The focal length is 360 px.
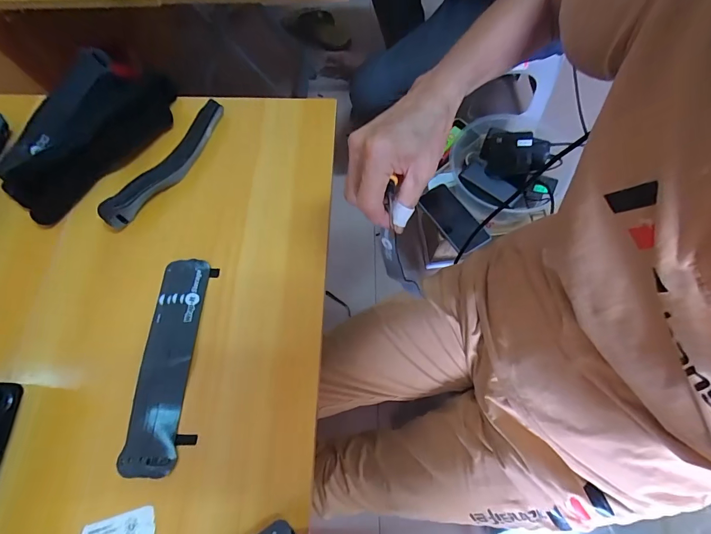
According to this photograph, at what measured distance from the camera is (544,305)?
35.7 centimetres

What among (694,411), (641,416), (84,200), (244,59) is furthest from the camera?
(244,59)

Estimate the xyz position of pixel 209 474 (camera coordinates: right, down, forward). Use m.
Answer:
(-0.127, 0.180, 0.315)

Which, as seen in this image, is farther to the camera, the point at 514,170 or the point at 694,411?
the point at 514,170

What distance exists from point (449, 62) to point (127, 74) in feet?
2.723

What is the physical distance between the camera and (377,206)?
27.9 centimetres

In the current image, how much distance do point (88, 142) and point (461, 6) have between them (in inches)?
26.67

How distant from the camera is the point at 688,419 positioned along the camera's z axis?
230 mm

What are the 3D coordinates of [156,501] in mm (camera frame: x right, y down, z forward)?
(-169, 199, 308)

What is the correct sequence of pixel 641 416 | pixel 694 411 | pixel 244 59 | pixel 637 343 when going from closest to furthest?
pixel 694 411 → pixel 637 343 → pixel 641 416 → pixel 244 59

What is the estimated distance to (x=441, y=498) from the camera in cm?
44.7

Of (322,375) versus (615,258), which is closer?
(615,258)

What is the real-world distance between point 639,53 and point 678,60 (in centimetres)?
2.9

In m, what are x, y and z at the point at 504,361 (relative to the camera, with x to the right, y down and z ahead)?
(0.164, 0.103, 0.399)

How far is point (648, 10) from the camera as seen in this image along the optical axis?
0.214m

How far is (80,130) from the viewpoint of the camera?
42.1cm

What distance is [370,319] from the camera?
48.6 centimetres

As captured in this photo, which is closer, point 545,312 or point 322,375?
point 545,312

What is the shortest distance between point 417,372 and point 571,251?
0.842 ft

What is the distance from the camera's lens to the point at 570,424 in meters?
0.346

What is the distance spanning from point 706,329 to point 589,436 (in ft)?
0.618

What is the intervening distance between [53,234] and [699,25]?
0.581 metres

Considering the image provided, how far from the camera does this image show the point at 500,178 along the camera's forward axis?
0.741 m
